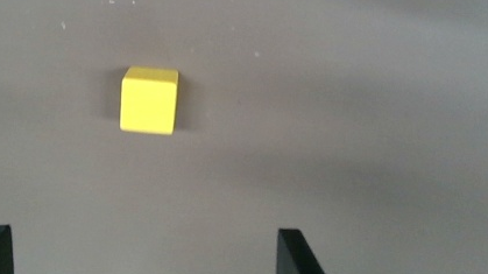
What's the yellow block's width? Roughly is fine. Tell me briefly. Close to 48 millimetres.
